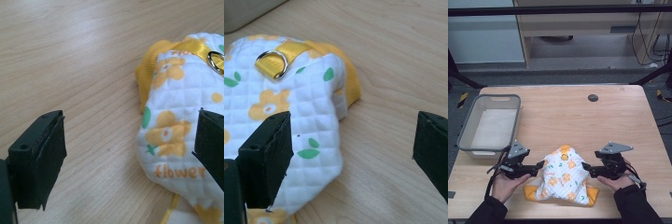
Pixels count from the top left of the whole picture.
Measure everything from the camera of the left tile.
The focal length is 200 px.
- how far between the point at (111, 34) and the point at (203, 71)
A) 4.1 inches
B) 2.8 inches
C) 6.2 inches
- C)
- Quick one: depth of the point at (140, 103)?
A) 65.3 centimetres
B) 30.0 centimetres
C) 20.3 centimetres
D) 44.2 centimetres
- C)
